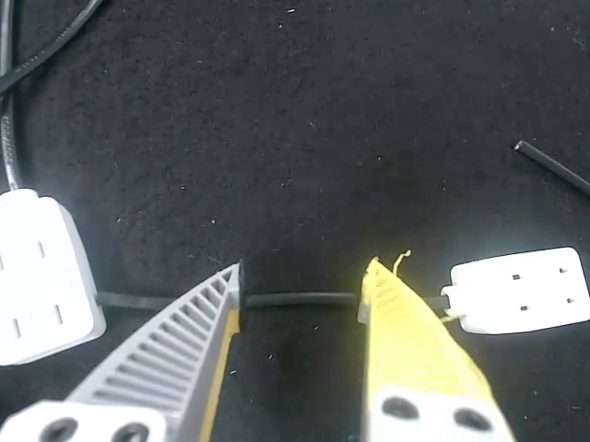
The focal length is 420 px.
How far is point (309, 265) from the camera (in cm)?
17.5
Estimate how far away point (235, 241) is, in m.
0.173
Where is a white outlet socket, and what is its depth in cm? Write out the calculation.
Location: (521, 291)
Edge pixels: (509, 254), (520, 331)
Size in pixels = sqrt((520 - 509)^2 + (331 - 254)^2) = 78 px
Actual size: about 3.0 cm
Distance = focal length * actual size / size in pixels = 420 * 3.0 / 78 = 16.2 cm
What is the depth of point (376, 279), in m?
0.131
